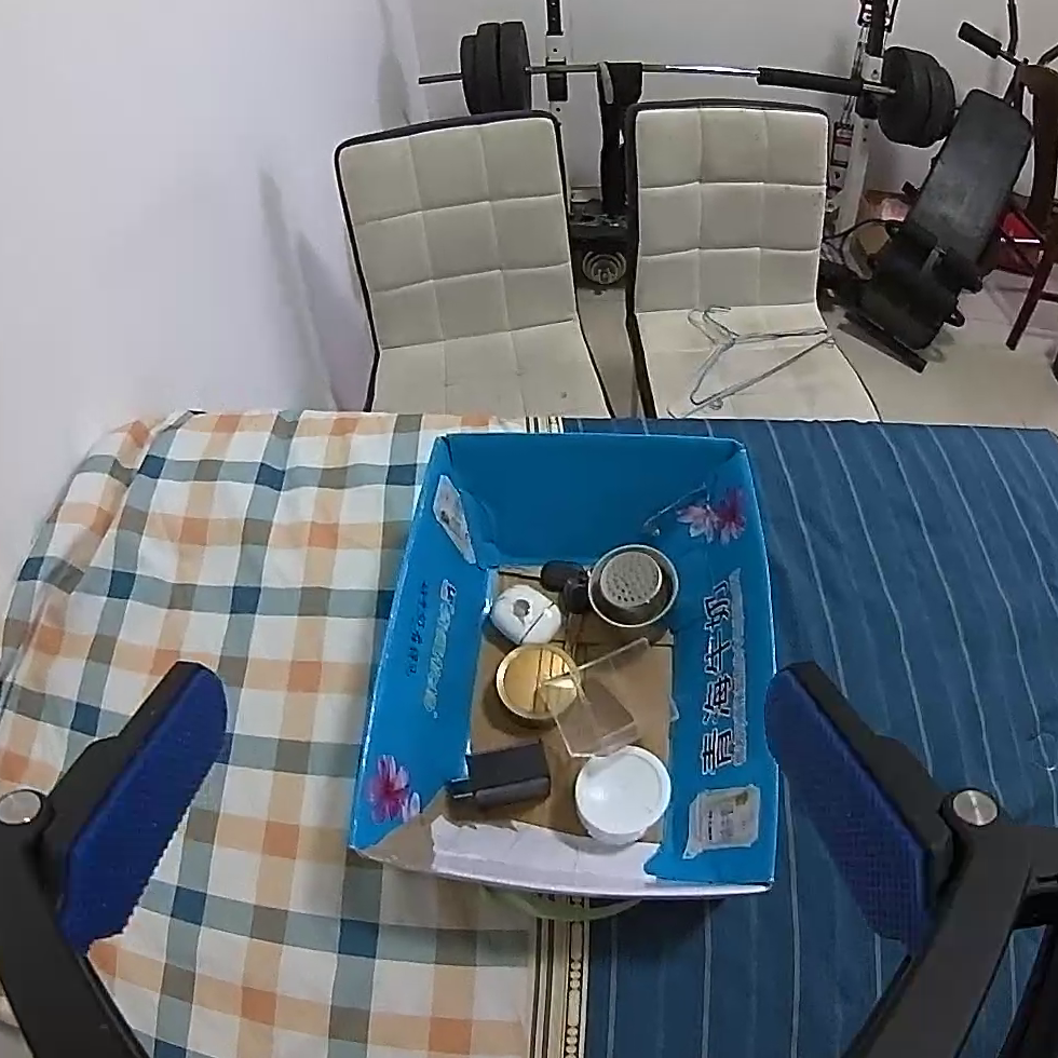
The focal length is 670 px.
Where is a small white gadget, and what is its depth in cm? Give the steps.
Pixel: (523, 612)
Opposite edges: (501, 592), (550, 641)
Span in pixels = √((550 − 501)² + (641 − 592)²) = 69 px
Real span ≈ 5.6 cm
Depth = focal length × real span ÷ span in pixels = 670 × 5.6 ÷ 69 = 54.4 cm
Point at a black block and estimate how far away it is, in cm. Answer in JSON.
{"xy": [504, 776], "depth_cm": 40.8}
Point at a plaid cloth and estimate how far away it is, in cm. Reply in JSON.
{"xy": [229, 601], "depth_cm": 59.0}
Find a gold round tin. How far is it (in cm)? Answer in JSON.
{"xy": [537, 679], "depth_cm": 48.6}
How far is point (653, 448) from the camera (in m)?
0.52
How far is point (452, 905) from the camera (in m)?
0.41
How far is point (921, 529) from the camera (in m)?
0.55
